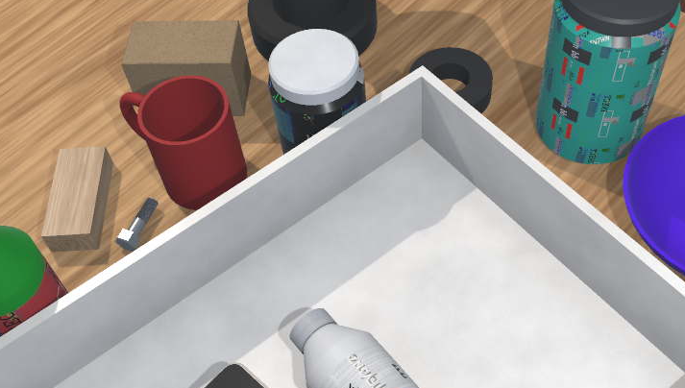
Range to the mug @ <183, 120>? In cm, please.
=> 67.6
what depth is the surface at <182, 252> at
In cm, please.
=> 58.4
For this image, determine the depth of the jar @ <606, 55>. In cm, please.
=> 56.7
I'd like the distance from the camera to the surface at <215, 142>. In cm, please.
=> 61.8
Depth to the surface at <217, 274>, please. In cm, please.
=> 63.0
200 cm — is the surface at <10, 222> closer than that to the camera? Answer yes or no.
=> yes
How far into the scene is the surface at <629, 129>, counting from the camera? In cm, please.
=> 63.2
